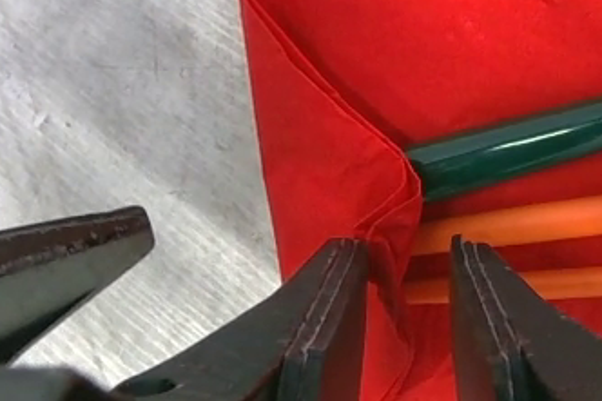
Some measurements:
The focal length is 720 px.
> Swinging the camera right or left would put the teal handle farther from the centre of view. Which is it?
left
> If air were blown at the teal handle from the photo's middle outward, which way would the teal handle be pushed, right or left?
right
